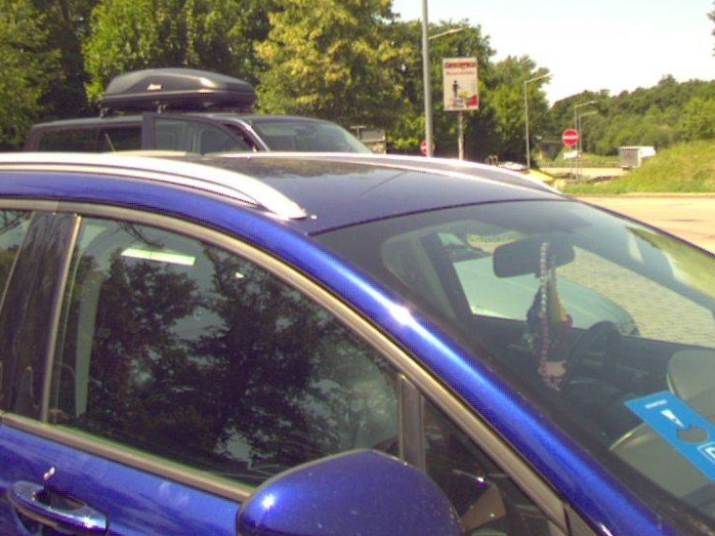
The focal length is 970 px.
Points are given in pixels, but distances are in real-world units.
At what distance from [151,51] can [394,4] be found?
12.5 m

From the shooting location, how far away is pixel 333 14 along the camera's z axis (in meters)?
23.2

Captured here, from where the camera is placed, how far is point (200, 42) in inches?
1339

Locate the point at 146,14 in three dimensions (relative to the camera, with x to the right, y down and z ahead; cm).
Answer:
(-768, -892, 3416)

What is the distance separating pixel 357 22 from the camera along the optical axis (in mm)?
23950

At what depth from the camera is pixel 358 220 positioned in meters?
2.52

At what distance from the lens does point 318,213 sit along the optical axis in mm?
2530

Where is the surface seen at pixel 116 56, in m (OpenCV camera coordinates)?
(-8.55, -7.26, 33.44)

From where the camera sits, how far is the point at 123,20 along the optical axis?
114ft

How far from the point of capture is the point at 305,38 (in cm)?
2376

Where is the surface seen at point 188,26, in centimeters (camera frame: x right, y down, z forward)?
(-610, -839, 3396)

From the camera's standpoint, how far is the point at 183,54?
3375cm

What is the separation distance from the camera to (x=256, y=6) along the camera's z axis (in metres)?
65.8
